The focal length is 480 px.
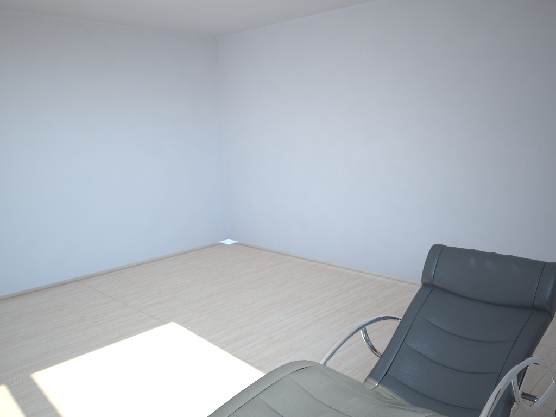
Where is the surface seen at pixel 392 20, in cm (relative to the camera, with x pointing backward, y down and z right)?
(-485, -189, 115)

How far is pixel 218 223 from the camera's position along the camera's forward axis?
23.2 ft

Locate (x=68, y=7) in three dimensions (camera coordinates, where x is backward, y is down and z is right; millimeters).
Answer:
(-4817, -2007, -2099)

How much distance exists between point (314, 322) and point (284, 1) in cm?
317

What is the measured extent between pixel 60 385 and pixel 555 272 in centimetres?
318

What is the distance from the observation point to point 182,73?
6.36 m

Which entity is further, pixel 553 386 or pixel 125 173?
pixel 125 173

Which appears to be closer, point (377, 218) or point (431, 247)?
point (431, 247)

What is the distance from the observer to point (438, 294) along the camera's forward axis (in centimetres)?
285

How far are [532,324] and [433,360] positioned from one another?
20.7 inches

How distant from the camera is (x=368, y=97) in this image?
5.17 m

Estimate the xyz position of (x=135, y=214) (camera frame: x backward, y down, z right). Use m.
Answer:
(-6.08, 0.08, -1.80)

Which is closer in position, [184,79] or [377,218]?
[377,218]

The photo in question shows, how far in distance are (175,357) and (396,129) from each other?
10.2ft

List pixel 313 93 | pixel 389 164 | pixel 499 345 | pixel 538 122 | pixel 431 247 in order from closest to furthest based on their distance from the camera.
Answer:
1. pixel 499 345
2. pixel 431 247
3. pixel 538 122
4. pixel 389 164
5. pixel 313 93

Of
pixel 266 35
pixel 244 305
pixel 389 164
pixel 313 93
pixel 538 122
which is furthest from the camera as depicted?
pixel 266 35

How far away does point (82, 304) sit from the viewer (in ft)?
15.9

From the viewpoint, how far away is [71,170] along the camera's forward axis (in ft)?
17.9

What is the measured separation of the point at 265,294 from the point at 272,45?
3110 mm

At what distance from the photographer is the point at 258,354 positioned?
12.0ft

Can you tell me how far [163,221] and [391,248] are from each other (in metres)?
3.00

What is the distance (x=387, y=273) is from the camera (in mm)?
5336

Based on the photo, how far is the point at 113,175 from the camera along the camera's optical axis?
5818 mm
